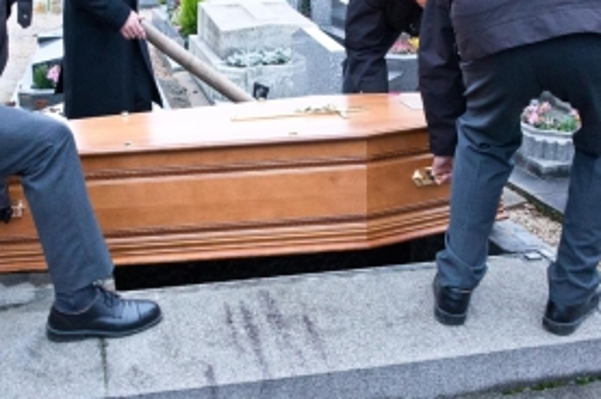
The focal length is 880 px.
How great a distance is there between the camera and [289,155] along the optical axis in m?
2.69

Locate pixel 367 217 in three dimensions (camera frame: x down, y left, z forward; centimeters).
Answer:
(6, -21, 282)

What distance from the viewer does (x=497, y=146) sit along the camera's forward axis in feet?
7.46

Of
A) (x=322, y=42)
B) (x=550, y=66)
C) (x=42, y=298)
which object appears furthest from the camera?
(x=322, y=42)

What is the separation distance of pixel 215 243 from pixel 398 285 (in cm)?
58

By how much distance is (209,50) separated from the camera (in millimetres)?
7427

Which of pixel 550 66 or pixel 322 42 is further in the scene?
pixel 322 42

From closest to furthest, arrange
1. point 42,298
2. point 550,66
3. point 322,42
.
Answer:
point 550,66 → point 42,298 → point 322,42

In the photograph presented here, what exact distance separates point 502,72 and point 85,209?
1.09m

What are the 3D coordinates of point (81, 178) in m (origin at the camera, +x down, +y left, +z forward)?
(-0.05, 0.56, 2.22)

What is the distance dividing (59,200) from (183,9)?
745cm

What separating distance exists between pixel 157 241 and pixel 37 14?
605 inches

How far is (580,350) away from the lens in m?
2.29

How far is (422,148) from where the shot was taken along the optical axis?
2854mm

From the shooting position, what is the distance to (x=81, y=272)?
2209 mm

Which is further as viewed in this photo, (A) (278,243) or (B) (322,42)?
(B) (322,42)

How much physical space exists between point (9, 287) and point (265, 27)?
4.47m

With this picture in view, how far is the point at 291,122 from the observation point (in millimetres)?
2949

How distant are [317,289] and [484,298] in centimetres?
47

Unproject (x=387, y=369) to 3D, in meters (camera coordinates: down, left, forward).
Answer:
(0.41, -0.21, 2.16)

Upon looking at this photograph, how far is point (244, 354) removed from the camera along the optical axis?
7.19ft

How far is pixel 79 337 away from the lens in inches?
88.8

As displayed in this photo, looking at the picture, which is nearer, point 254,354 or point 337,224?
point 254,354
